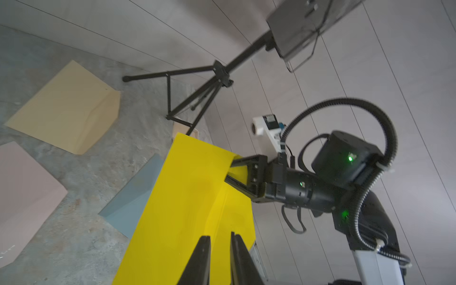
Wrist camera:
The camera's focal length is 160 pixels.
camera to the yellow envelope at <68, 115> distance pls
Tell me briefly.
The distance between the lens and the yellow envelope at <68, 115> is 0.368 metres.

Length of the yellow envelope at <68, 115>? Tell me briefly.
At full length, the yellow envelope at <68, 115> measures close to 0.205 metres.

